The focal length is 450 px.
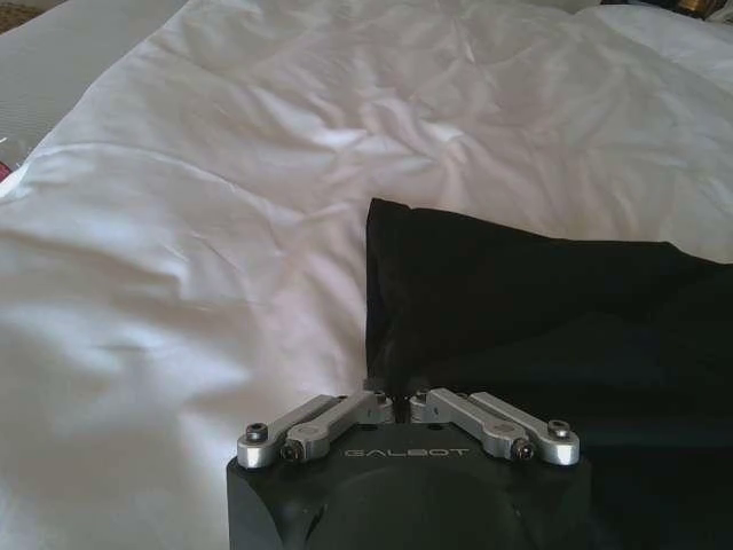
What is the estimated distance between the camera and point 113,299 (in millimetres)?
254

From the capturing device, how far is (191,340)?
0.256m

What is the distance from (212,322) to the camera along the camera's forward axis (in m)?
0.272

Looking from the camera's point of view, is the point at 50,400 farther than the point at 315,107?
No

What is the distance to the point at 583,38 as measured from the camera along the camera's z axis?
1.129 m

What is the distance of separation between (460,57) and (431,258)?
592 millimetres

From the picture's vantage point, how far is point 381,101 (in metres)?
0.543

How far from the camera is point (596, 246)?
13.96 inches

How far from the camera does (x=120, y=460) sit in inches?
8.03

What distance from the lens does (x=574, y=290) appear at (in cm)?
32.0

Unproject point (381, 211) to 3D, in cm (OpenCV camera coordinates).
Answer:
(1.0, -5.6, 36.4)

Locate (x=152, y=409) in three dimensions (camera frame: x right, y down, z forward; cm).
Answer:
(-10.7, 6.4, 22.3)

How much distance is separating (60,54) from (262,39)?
1.852 feet

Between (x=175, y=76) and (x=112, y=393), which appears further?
(x=175, y=76)

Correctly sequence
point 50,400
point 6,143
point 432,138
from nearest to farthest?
point 50,400
point 432,138
point 6,143

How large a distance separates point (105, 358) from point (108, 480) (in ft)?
0.205

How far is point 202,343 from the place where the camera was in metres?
0.258

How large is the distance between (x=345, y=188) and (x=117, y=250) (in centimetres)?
19.5

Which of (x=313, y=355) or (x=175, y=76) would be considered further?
(x=175, y=76)

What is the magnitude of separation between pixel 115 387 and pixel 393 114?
16.27 inches

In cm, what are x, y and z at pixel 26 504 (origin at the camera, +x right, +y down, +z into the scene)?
(-14.0, 9.1, 18.3)

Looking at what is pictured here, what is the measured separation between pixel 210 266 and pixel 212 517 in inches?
6.18

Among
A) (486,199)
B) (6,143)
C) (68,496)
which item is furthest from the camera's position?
(6,143)
